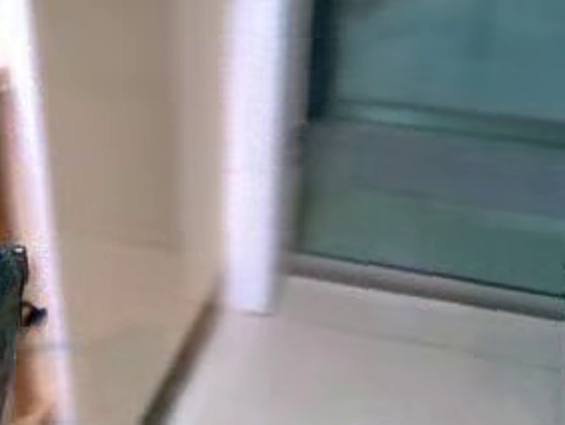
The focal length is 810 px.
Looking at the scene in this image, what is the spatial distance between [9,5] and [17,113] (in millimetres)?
89

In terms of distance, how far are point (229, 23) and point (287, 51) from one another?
3.63 inches

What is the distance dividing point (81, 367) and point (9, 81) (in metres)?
0.31

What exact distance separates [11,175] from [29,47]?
0.11 metres

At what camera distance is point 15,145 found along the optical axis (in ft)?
2.16

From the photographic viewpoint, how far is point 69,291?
757mm

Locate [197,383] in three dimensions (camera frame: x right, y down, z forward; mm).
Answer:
(-130, 257, 1213)

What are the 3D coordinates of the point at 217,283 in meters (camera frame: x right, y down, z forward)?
(-0.101, 0.108, 1.228)

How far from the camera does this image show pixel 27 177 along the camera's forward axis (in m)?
0.67

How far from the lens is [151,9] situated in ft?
2.72

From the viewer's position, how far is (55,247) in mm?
716

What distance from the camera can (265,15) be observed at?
103.5cm

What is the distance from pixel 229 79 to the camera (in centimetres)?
108.5

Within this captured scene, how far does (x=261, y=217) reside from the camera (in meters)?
1.20

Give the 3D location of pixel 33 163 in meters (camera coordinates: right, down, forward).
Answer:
(-0.211, -0.041, 0.667)

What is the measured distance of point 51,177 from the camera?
0.69 meters
